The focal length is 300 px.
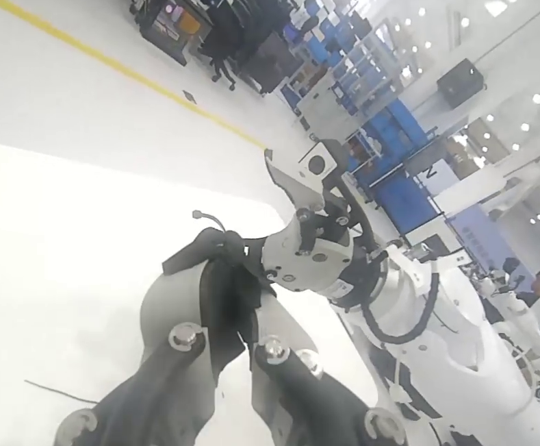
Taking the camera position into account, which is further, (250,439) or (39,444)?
(250,439)

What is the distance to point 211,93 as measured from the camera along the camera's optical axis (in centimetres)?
313.7

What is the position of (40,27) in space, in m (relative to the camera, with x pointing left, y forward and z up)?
(1.245, 1.694, 1.027)

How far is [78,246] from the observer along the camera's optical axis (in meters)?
0.36

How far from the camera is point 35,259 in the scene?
0.31 metres

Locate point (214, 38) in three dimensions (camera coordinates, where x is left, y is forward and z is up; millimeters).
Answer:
(621, 3511, 1883)

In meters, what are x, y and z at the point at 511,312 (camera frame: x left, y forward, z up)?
(-1.602, 2.182, -0.627)

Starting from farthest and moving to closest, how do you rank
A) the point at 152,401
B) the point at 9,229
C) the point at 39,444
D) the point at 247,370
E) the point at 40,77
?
1. the point at 40,77
2. the point at 247,370
3. the point at 9,229
4. the point at 39,444
5. the point at 152,401

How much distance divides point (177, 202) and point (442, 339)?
1.540ft

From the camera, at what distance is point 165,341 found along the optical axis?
8.5 cm

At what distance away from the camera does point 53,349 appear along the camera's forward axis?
0.864 feet

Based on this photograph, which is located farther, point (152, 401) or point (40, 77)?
point (40, 77)

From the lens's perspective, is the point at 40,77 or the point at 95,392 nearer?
the point at 95,392

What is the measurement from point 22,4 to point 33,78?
575 millimetres

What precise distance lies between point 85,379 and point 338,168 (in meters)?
0.32

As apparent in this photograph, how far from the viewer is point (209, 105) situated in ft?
9.56

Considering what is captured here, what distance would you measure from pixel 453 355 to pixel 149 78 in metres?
2.56

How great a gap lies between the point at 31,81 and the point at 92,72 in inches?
19.06

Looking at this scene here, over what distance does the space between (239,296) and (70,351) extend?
0.27 metres

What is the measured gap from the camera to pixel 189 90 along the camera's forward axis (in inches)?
108.89

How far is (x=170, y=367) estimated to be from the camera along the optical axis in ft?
0.25

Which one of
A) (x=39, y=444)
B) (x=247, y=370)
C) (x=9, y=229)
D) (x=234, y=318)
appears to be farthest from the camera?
(x=247, y=370)

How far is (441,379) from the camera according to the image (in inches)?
11.24
